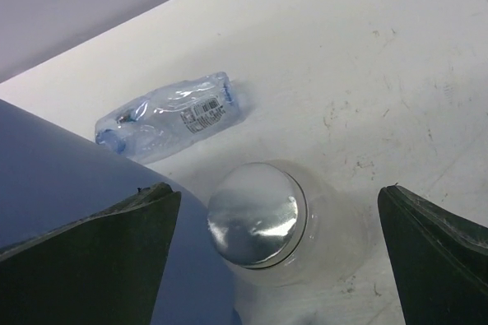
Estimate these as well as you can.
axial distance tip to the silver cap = 0.7 cm.
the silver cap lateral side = Left.
